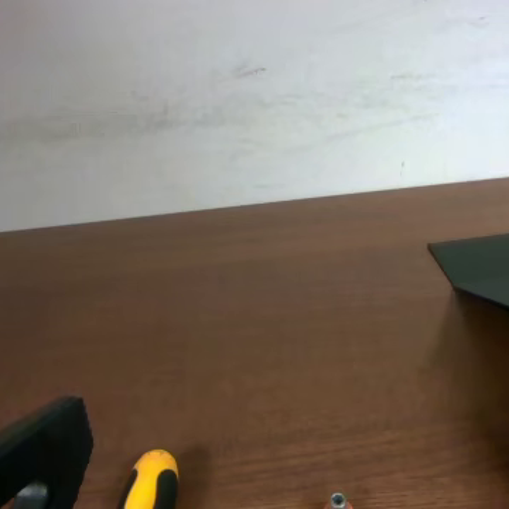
<question>How far should I advance the hand so its fingertips are level with the yellow-handled screwdriver?</question>
<answer>90 mm</answer>
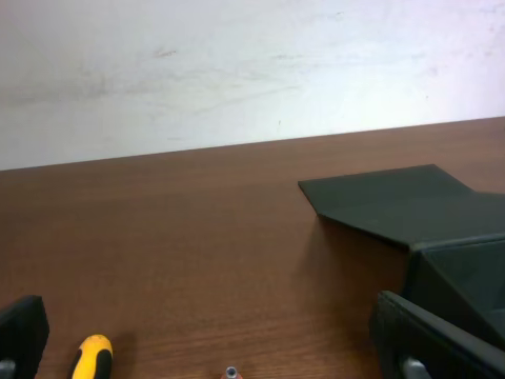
<question>How far should I advance the hand so its fingertips are level with the yellow-handled screwdriver?</question>
<answer>102 mm</answer>
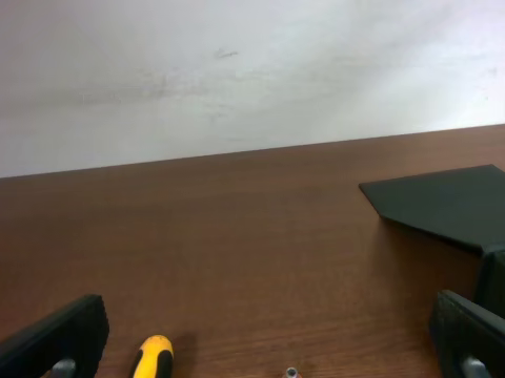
<question>How far should I advance the hand so its fingertips are level with the yellow-handled screwdriver?</question>
<answer>99 mm</answer>
